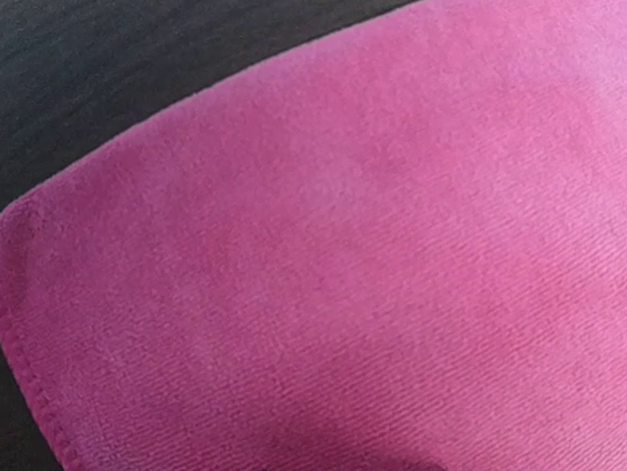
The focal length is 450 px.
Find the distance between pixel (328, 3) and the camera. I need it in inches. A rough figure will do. ~5 in
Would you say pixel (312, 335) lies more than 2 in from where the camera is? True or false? True
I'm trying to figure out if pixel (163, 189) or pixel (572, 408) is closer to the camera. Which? Pixel (572, 408)
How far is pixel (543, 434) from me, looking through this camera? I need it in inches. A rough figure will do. ~3 in
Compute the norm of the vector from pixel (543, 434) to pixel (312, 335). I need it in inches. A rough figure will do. ~2 in
